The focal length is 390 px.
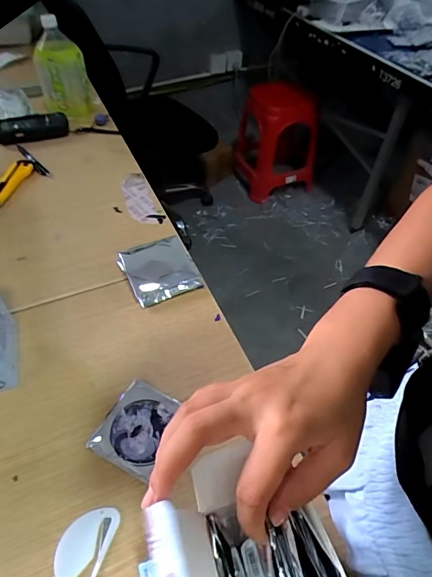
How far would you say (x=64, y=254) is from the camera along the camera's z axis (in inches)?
25.27

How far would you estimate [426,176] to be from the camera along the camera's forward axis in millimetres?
1589

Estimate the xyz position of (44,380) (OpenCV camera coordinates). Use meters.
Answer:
(-0.217, 0.116, 0.494)

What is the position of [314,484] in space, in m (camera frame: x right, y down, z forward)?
(0.055, 0.108, 0.214)

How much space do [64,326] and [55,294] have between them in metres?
0.06

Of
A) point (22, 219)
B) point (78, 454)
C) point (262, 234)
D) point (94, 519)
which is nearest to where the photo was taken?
point (94, 519)

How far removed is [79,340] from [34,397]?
90 mm

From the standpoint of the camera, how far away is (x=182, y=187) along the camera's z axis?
1.84 m

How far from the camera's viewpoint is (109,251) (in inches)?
25.32

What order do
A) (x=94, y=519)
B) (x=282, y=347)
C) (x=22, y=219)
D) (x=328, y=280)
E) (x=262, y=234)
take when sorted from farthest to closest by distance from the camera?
(x=262, y=234), (x=328, y=280), (x=282, y=347), (x=22, y=219), (x=94, y=519)

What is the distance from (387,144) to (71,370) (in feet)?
5.07

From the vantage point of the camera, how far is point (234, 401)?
0.22m

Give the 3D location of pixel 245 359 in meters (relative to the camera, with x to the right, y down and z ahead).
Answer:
(0.039, 0.093, 0.510)

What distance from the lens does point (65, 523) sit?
0.39 metres

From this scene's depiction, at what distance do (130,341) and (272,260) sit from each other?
1.23 meters

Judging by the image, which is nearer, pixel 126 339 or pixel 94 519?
pixel 94 519

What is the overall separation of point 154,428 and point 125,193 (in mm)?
472

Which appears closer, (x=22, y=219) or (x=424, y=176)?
(x=22, y=219)

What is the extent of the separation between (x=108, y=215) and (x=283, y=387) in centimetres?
56.8

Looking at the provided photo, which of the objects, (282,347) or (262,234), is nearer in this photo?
(282,347)

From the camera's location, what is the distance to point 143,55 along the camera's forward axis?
5.754 ft

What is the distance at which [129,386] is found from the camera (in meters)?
0.48

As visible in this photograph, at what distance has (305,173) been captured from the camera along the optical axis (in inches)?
74.84
